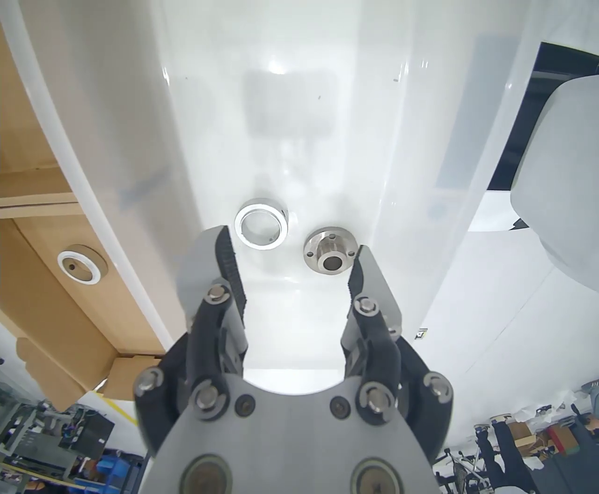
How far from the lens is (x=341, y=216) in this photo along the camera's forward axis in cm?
21.1

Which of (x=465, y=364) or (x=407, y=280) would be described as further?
(x=465, y=364)

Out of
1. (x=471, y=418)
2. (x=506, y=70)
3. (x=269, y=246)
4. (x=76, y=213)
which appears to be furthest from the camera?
(x=471, y=418)

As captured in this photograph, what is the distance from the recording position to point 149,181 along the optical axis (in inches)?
5.75

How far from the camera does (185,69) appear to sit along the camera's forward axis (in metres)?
0.148

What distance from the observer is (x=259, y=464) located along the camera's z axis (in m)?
0.046

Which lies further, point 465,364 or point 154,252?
point 465,364

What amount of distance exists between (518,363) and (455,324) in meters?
1.020

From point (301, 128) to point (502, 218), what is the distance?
2.386 ft

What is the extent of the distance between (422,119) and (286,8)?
11.0cm

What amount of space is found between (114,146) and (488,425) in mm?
4039

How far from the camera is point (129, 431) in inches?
115.93

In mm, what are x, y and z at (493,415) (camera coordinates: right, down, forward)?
(2372, 1944, 2372)

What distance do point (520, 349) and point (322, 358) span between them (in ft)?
6.709

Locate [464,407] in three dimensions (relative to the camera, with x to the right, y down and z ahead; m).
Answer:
(1.748, 1.597, 2.102)

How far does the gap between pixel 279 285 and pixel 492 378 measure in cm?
242.5

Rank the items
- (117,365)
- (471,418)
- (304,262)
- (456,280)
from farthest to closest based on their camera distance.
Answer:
(471,418) → (456,280) → (117,365) → (304,262)

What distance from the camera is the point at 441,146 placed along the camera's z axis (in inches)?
4.72

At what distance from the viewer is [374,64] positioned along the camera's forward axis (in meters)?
0.144

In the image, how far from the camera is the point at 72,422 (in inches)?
95.94

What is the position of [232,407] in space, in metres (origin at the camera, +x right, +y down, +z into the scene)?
(-0.015, 0.041, 0.056)

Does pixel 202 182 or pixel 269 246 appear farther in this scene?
pixel 269 246

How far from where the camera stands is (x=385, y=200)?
19.2cm
